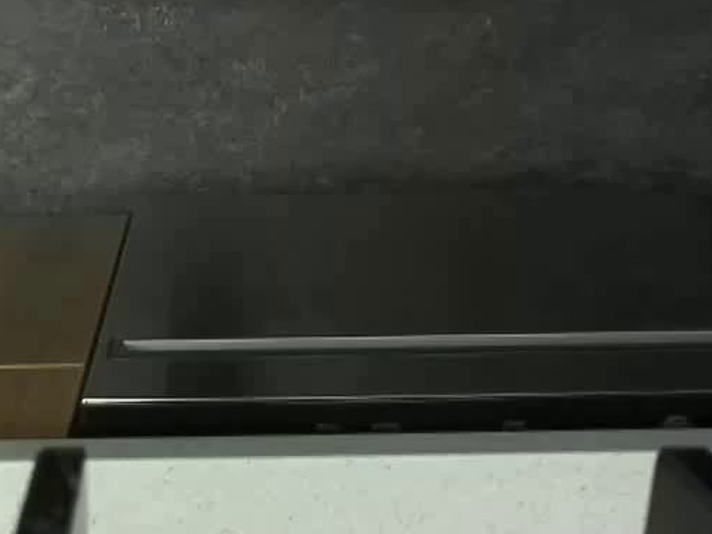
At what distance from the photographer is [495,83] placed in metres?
1.410

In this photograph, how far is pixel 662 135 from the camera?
1.456 m

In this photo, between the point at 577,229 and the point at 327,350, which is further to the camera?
the point at 577,229

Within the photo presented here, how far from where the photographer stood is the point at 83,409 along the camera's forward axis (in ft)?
1.896

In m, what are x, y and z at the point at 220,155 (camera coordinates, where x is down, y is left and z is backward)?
(-0.147, 0.179, -1.382)

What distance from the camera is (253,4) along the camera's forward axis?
52.91 inches

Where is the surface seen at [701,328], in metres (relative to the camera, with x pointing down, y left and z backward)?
(0.045, -0.232, -0.773)

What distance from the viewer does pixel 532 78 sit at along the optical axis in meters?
1.415

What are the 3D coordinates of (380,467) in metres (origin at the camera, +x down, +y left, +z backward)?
(0.099, -0.011, -0.520)

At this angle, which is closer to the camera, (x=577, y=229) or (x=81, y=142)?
(x=577, y=229)

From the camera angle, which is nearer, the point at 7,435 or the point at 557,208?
the point at 7,435

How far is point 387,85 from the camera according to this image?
1.392m

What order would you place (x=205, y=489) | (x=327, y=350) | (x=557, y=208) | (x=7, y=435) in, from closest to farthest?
(x=205, y=489), (x=7, y=435), (x=327, y=350), (x=557, y=208)

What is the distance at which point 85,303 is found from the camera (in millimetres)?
852

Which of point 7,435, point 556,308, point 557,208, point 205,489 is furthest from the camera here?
point 557,208

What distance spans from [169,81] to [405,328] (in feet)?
2.325

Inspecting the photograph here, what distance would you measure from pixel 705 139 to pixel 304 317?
2.802 feet

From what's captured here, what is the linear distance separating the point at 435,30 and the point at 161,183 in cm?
39.7

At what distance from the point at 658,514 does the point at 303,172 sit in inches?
49.33

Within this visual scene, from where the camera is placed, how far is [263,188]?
140.0 centimetres

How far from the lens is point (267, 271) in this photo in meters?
0.938

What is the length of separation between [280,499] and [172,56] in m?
0.933

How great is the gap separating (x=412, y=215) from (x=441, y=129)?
199 mm
